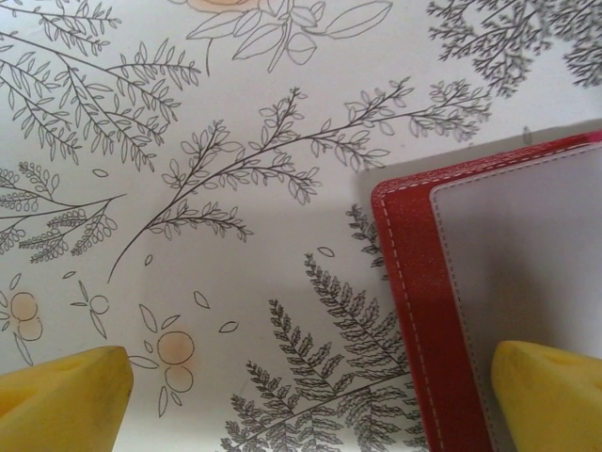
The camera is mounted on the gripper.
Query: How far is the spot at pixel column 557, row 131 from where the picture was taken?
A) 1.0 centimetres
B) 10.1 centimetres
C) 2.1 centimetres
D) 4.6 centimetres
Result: B)
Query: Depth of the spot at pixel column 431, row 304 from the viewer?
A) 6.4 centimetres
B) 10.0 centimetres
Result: B)
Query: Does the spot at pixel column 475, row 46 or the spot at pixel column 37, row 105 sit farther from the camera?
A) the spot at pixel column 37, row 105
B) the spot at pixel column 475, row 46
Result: A)
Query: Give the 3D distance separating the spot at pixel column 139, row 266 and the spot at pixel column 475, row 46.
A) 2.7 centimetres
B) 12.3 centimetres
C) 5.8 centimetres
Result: B)
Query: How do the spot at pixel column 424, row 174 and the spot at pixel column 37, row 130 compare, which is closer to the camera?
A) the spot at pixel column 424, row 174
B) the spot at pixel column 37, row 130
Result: A)
